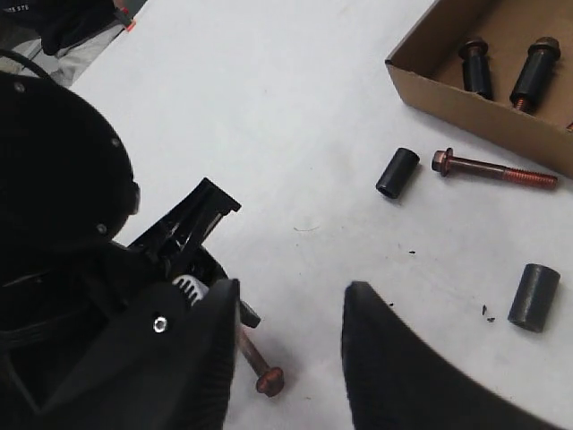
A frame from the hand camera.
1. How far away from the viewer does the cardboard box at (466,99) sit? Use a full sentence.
Measured from the camera, the cardboard box at (466,99) is 27.2 cm away.
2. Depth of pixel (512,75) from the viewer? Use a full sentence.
Pixel (512,75) appears at a camera distance of 30.8 cm.
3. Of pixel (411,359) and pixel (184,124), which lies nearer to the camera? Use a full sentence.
Between pixel (411,359) and pixel (184,124), the one that comes first in depth is pixel (411,359).
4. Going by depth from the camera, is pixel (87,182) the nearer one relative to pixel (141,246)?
Yes.
